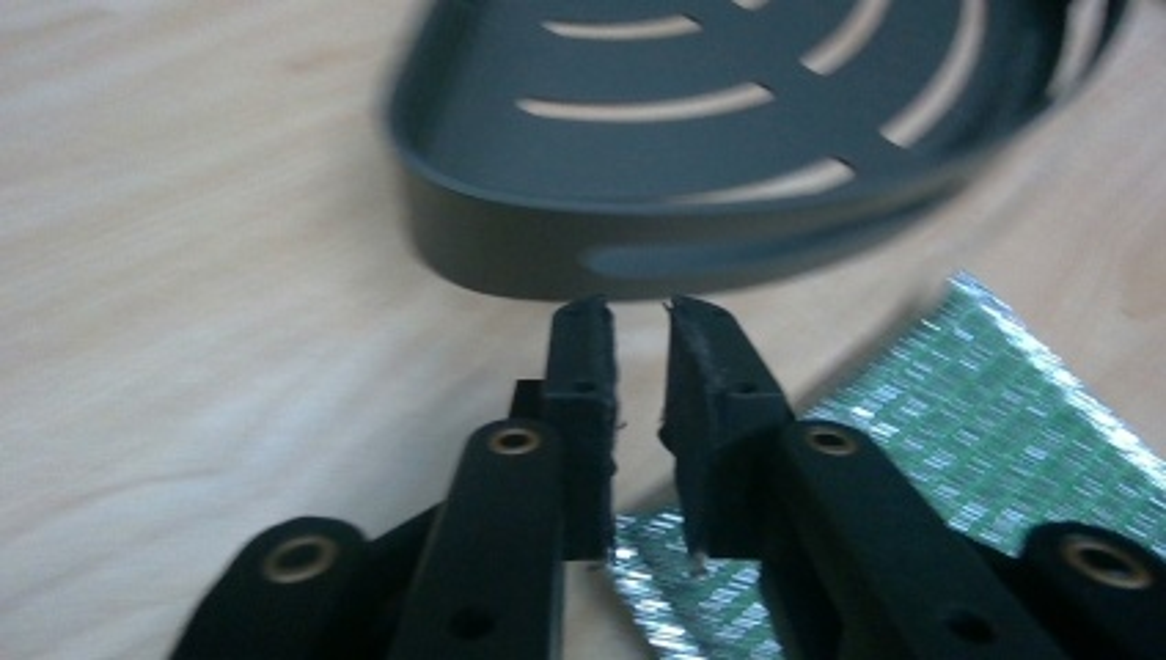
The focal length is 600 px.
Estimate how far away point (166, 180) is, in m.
0.165
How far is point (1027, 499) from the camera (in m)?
0.148
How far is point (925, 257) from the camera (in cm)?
18.4
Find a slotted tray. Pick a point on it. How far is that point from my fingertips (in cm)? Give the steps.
Where the fingertips would meet: at (637, 364), depth ≈ 11.2 cm
Slotted tray: at (658, 147), depth ≈ 19.0 cm
Ahead = object depth − fingertip depth = 19.0 − 11.2 = 7.8 cm
Right of the fingertips ≈ 1.4 cm
Down from the fingertips ≈ -6.5 cm
Total distance = √(ahead² + right² + down²) = √(7.8² + 1.4² + (-6.5)²) = 10.2 cm
